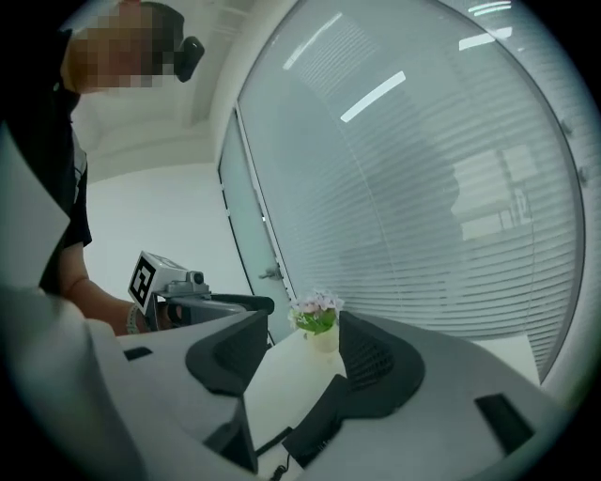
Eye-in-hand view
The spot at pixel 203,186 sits 1455 mm from the camera.
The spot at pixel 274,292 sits 991 mm from the camera.
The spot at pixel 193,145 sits 1496 mm from the camera.
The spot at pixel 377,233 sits 382 mm from the camera.
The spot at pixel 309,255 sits 621 mm from the camera.
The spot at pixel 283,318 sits 1011 mm from the camera.
